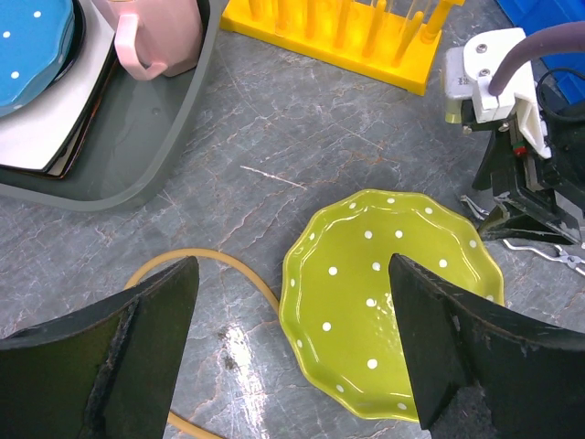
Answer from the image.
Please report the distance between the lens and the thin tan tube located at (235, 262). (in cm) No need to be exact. 33 cm
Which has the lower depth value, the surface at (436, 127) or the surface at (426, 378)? the surface at (426, 378)
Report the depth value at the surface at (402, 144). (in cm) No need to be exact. 37 cm
